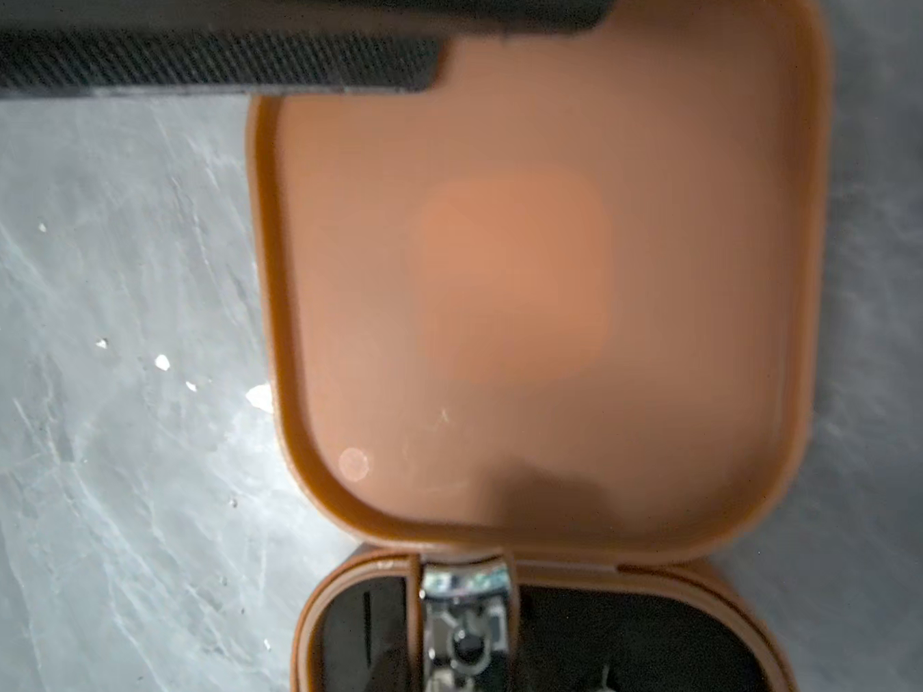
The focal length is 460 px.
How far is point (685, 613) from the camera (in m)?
0.094
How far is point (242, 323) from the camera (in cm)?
12.7
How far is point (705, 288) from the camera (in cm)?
9.3
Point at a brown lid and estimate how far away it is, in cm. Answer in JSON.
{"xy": [543, 236], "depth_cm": 9.6}
